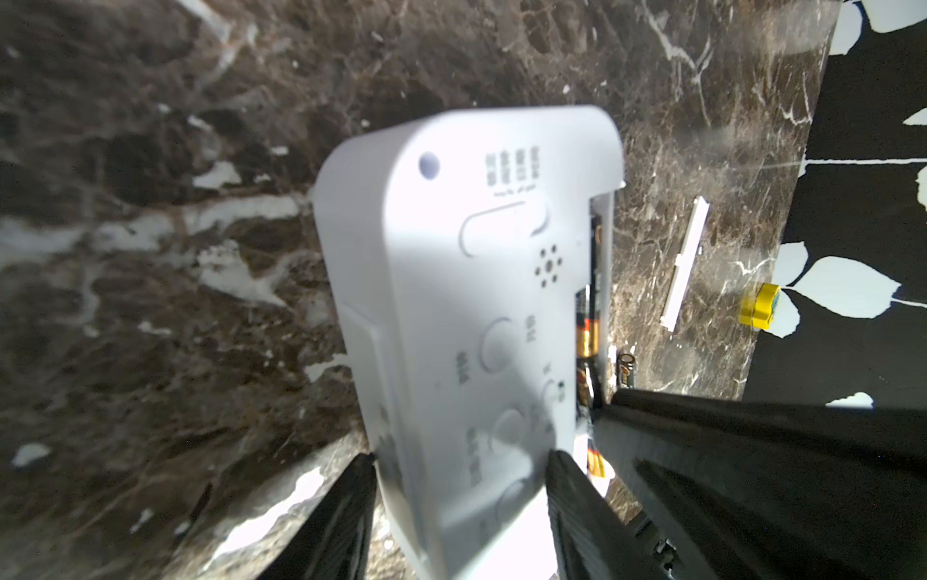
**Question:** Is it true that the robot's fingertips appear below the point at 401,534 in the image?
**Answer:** no

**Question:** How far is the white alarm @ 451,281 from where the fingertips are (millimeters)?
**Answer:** 61 millimeters

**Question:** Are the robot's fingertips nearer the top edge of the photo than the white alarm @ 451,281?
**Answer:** no

